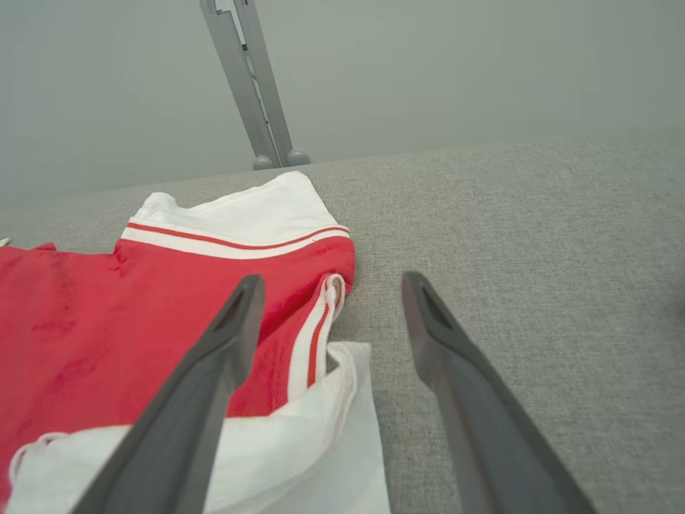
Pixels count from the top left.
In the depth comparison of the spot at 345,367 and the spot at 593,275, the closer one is the spot at 345,367.
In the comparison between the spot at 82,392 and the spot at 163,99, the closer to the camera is the spot at 82,392.
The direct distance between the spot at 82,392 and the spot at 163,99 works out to 56.8 centimeters.
